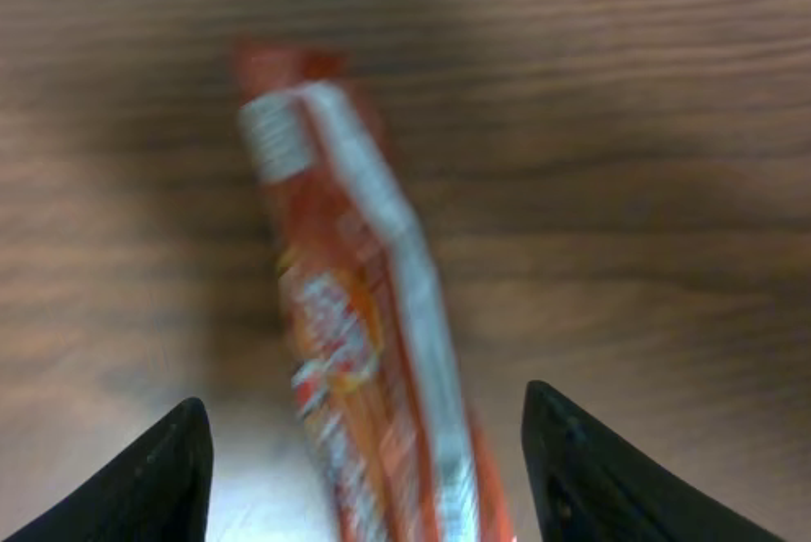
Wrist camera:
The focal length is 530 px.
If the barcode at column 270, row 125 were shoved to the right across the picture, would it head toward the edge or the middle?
The middle

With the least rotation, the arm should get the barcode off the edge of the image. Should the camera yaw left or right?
Right

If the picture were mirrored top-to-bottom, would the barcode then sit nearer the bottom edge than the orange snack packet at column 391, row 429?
Yes

